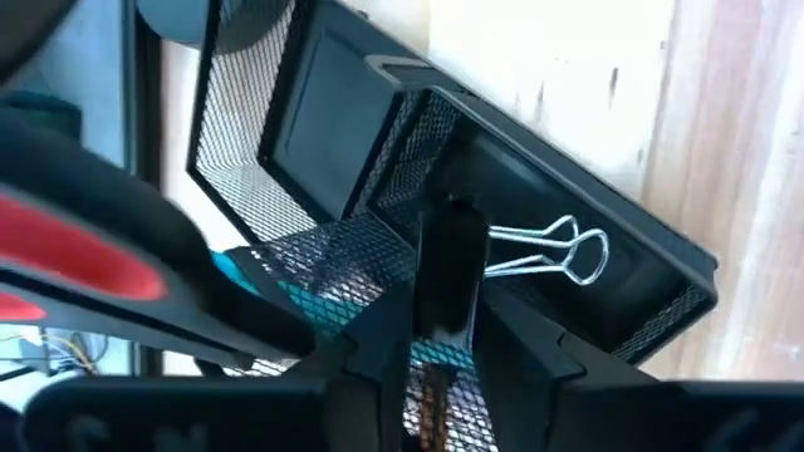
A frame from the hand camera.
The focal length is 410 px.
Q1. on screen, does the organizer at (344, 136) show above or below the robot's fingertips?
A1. above

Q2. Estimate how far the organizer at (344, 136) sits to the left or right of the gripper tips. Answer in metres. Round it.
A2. 0.04 left

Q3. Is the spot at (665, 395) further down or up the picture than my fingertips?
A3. down

